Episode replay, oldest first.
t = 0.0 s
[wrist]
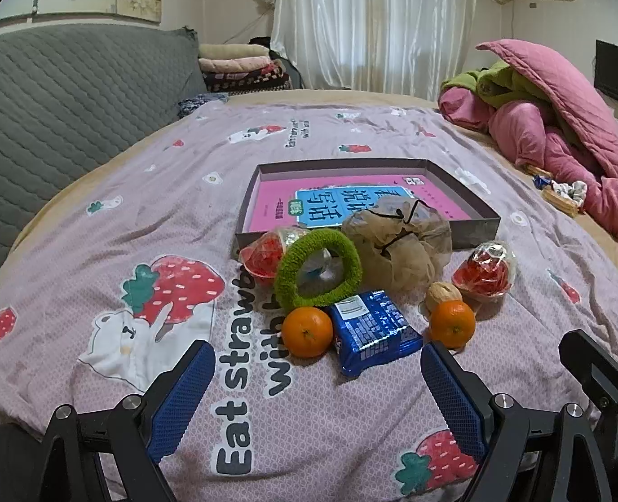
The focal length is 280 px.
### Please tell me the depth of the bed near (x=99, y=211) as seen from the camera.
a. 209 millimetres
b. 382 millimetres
b.

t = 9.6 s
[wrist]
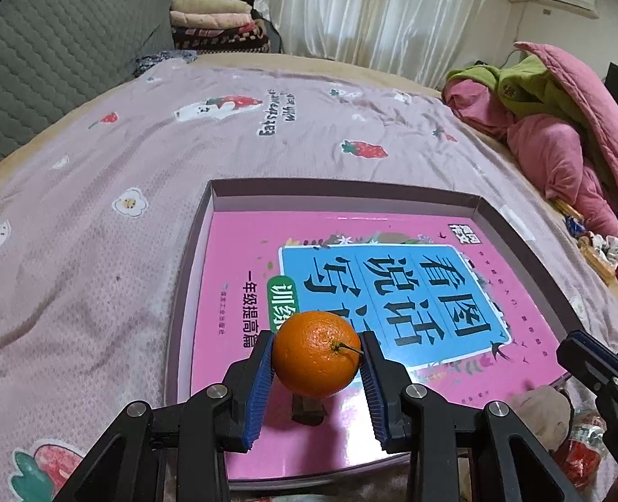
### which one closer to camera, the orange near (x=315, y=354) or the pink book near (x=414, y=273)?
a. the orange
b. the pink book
a.

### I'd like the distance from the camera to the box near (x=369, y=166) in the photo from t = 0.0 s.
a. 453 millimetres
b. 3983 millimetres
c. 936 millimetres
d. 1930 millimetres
a.

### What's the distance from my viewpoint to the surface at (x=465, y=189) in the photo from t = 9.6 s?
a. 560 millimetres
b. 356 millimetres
b.

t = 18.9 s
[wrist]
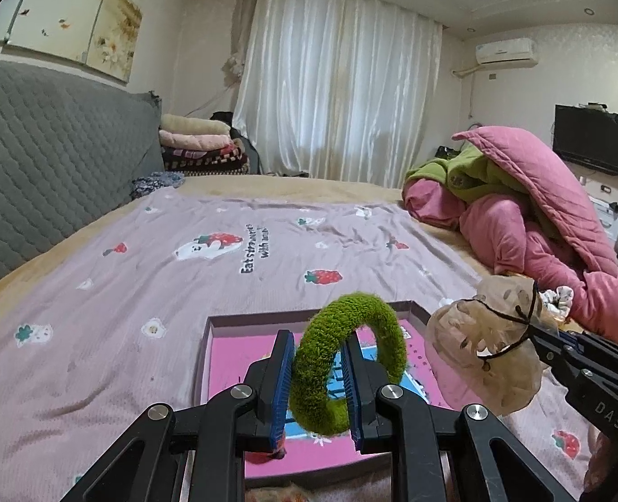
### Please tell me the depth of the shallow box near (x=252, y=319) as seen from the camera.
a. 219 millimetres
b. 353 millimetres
b.

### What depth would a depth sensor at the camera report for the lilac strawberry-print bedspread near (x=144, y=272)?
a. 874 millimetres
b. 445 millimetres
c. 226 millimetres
b.

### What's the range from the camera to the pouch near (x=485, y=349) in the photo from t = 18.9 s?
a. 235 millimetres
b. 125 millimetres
b.

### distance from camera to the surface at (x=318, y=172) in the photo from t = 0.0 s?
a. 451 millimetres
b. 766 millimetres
a.

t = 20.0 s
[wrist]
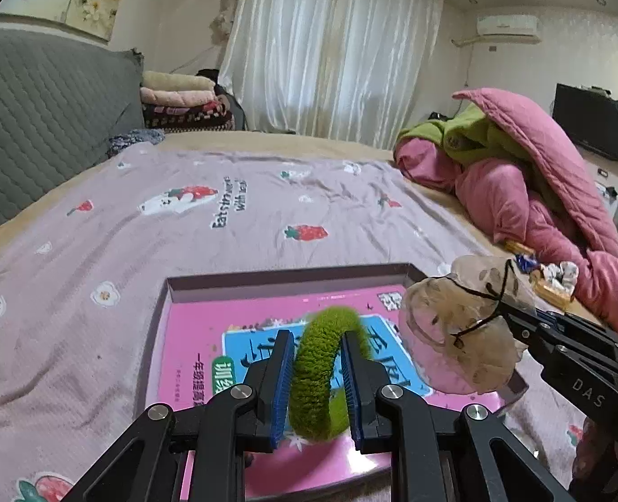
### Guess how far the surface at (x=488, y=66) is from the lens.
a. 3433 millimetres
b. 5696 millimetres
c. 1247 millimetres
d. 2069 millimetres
d.

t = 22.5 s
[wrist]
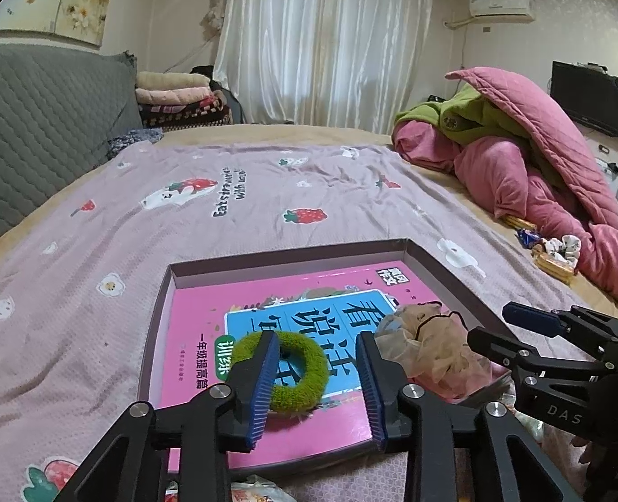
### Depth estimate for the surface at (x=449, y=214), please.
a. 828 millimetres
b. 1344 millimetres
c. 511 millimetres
c.

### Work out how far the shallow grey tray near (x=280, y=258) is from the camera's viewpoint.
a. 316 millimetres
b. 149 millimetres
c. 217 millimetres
a.

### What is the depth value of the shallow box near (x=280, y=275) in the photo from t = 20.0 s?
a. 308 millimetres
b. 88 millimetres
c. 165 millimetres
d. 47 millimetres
a.

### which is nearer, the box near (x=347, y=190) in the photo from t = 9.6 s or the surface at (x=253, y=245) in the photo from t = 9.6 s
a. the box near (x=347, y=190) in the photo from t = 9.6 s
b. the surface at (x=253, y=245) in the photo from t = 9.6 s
b.

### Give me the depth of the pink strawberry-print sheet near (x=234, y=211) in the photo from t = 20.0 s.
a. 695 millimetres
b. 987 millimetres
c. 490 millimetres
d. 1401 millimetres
c.

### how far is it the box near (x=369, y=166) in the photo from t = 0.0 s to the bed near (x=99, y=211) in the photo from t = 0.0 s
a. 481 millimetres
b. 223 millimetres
a.

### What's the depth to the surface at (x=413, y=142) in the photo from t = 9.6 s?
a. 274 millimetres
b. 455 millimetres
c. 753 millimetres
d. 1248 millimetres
b.

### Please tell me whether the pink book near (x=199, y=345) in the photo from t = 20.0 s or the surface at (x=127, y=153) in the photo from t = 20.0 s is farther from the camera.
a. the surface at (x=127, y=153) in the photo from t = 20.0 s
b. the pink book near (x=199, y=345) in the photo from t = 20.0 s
a.

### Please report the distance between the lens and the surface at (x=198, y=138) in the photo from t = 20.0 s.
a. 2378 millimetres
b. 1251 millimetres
b.

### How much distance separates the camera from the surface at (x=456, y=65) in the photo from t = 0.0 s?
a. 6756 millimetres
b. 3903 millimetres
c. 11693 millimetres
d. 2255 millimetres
d.

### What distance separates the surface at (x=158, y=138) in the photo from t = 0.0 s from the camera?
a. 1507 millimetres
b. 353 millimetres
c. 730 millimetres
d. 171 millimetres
c.

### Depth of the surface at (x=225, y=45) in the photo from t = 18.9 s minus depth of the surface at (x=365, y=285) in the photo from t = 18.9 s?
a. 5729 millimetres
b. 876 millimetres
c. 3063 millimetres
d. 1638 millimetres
d.

